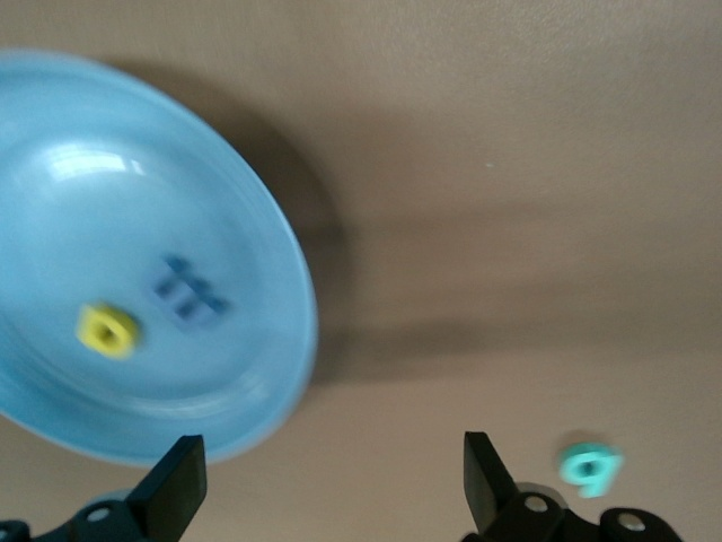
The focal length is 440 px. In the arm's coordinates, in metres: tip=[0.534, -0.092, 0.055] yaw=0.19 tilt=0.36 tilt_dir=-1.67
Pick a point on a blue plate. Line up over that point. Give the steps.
Blue plate: pixel (126, 198)
Spot straight below the gripper: (356, 347)
Gap right in the picture ≈ -0.100 m
Gap up in the picture ≈ 0.078 m
Picture right, in the arm's axes = (cos(yaw), sin(yaw)) = (cos(0.19), sin(0.19)) = (0.982, 0.189)
Picture up, in the arm's axes = (-sin(yaw), cos(yaw)) = (-0.189, 0.982)
Move = gap right * picture right + gap up * picture up = -0.100 * (0.982, 0.189) + 0.078 * (-0.189, 0.982) = (-0.113, 0.058) m
New position = tip + move = (0.534, -0.092) + (-0.113, 0.058) = (0.421, -0.034) m
Distance to move = sqrt((-0.113)^2 + 0.058^2) = 0.127 m
Lined up to begin with (within 0.02 m)? 0.127 >= 0.02, so no
